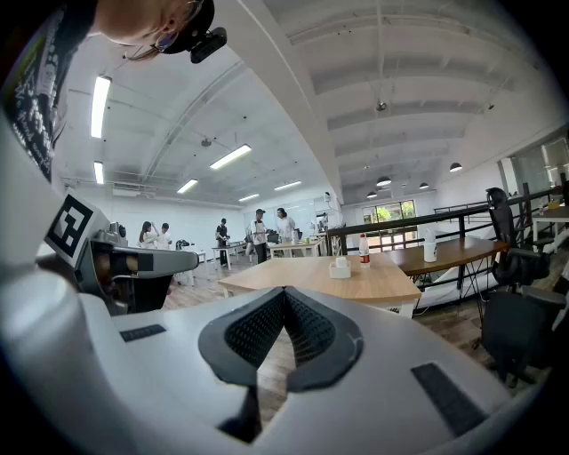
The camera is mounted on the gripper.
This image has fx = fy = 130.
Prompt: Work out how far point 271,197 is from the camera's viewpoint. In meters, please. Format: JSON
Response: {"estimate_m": 6.76}

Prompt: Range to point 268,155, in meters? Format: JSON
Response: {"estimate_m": 4.27}

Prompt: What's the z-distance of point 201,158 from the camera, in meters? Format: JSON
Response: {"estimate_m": 3.60}

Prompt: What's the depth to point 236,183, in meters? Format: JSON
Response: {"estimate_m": 6.10}

